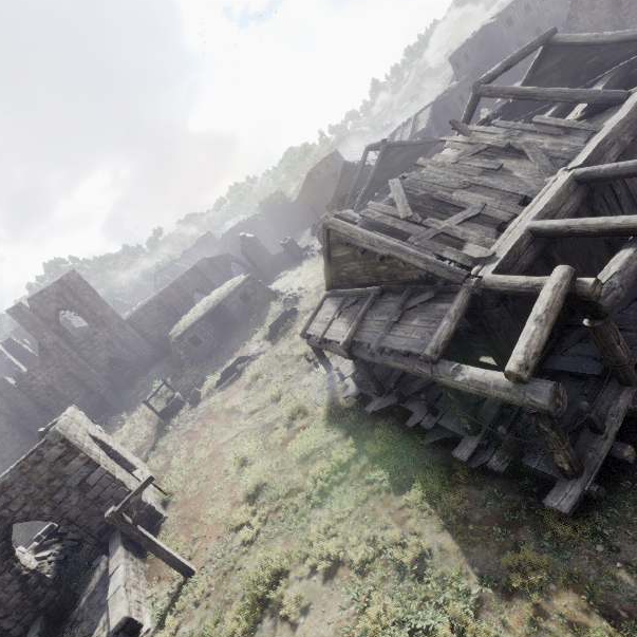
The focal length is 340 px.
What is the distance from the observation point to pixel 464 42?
4117 cm

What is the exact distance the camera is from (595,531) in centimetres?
618

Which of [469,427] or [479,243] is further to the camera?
[479,243]

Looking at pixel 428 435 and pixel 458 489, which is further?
pixel 428 435

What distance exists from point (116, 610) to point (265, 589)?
504 centimetres

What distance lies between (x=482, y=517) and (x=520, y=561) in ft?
3.68

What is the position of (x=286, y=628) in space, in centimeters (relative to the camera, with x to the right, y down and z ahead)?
(-70, 683, 738)

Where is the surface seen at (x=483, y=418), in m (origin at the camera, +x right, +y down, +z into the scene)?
(4.45, 2.72, 9.16)

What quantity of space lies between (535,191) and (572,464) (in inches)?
303

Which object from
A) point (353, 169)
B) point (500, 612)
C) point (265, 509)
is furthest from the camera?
point (353, 169)

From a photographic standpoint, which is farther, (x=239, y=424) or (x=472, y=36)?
(x=472, y=36)

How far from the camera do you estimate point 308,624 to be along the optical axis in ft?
23.7

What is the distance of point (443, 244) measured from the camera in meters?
10.0

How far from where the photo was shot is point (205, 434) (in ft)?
62.1

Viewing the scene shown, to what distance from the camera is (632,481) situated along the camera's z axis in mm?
6615

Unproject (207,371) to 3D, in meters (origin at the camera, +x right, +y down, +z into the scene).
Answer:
(-8.33, 3.96, 25.23)

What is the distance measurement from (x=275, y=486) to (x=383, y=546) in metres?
5.51

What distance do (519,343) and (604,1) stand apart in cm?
3680

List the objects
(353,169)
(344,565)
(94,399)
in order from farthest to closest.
(353,169), (94,399), (344,565)

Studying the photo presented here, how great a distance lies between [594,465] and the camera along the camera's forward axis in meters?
6.69

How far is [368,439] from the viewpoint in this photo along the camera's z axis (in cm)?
1167

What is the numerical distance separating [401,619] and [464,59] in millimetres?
55291

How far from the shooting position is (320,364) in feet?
60.8
